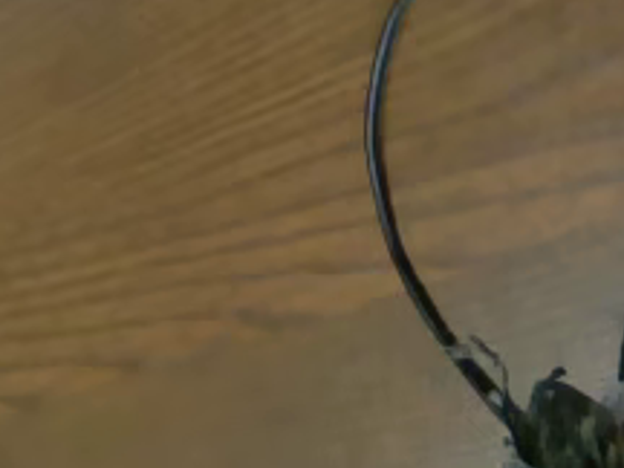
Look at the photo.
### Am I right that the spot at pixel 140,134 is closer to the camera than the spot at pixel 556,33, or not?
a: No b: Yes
a

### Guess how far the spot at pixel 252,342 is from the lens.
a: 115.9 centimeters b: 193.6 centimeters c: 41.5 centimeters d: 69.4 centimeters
c

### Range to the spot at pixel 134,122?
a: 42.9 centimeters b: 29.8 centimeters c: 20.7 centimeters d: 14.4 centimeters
a

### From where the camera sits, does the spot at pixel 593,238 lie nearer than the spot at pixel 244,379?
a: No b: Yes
b

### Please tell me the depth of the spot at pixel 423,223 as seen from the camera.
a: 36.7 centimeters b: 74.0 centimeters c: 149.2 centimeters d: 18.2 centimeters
a

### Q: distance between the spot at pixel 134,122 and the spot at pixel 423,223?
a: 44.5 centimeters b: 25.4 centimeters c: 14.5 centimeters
c

